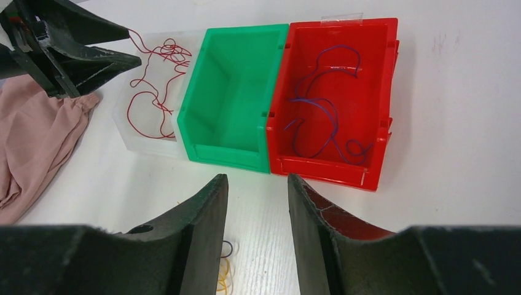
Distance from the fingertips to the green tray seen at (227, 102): 279 millimeters.
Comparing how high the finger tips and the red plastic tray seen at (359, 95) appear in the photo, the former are lower.
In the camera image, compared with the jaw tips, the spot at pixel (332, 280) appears lower.
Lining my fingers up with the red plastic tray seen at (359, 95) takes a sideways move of 131 millimeters right.
